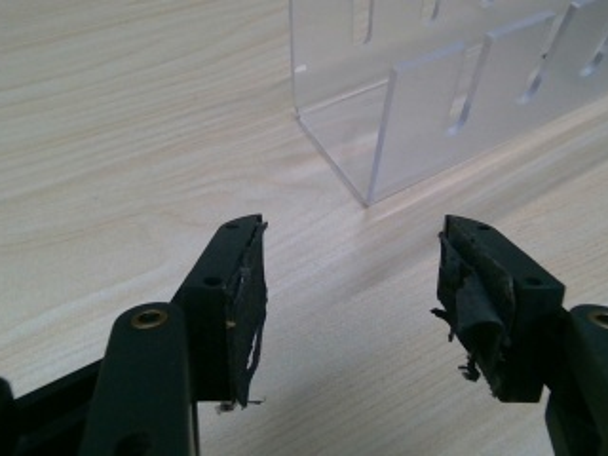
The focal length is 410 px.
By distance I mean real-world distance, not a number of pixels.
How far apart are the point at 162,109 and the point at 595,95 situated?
22.8 centimetres

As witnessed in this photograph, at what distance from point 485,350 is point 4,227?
7.51 inches

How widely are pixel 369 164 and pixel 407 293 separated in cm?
6.7

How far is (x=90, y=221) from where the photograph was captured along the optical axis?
178mm

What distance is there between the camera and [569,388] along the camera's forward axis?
0.065 m

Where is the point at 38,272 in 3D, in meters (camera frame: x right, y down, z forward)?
(-0.104, 0.018, 0.166)

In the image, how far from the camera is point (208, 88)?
22.6 centimetres

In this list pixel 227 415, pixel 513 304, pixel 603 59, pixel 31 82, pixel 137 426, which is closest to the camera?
pixel 137 426

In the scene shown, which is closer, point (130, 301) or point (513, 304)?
point (513, 304)

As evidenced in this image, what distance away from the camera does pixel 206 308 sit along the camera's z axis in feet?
0.237

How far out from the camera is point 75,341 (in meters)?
0.150

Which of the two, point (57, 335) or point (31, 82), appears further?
point (31, 82)

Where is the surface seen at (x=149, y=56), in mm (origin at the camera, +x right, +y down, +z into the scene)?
(-89, -100, 241)

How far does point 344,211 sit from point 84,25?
0.210m

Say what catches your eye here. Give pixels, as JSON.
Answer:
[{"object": "clear acrylic rack", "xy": [449, 105]}]

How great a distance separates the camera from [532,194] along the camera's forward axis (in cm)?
18.4

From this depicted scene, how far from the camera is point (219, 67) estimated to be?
235 millimetres

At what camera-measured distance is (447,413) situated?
135 mm
